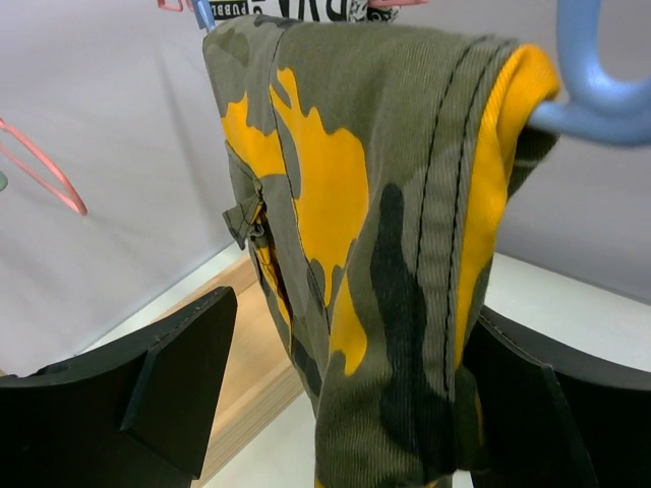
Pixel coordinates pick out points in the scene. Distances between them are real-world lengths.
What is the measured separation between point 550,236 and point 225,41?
0.50m

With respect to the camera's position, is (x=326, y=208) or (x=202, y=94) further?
(x=202, y=94)

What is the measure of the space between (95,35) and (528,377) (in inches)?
27.21

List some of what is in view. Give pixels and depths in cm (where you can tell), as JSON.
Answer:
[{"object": "thin blue plastic hanger", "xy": [600, 71]}, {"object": "camouflage trousers", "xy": [356, 203], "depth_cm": 10.9}]

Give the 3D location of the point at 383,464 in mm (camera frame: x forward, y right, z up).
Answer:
(82, 11, -46)

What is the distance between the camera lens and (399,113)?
0.255 ft

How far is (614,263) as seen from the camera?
0.50 meters

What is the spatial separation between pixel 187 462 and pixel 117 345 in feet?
0.12

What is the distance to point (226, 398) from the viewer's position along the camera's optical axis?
50.1 centimetres

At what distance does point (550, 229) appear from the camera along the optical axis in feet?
1.78

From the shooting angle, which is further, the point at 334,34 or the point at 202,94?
the point at 202,94

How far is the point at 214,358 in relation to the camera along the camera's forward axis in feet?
0.41

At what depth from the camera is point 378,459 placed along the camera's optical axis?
0.08 m

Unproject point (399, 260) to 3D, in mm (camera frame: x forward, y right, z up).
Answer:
(79, 14, -3)

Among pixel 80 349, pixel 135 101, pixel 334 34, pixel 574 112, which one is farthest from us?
pixel 80 349

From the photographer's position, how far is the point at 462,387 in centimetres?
8.5

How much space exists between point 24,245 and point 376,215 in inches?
26.81

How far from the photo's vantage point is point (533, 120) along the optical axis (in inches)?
2.77
